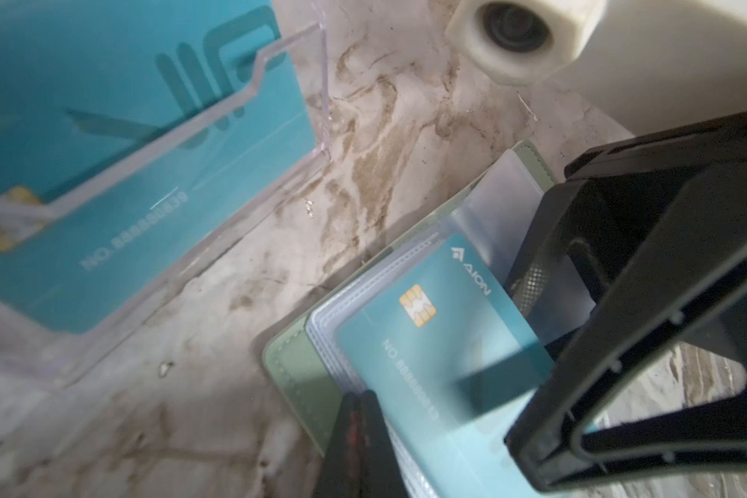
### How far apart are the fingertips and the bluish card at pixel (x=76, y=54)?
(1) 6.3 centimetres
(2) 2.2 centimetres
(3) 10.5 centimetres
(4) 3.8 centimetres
(3) 10.5 centimetres

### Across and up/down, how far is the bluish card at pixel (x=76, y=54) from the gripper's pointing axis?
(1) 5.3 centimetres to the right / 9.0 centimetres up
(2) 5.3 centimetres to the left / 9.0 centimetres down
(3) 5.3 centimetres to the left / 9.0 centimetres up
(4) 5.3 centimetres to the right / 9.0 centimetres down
(3) 5.3 centimetres to the left / 9.0 centimetres up

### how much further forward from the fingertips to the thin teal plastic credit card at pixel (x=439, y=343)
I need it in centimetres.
1.3 centimetres.

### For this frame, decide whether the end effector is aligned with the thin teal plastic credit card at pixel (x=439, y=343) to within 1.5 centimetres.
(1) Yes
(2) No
(2) No

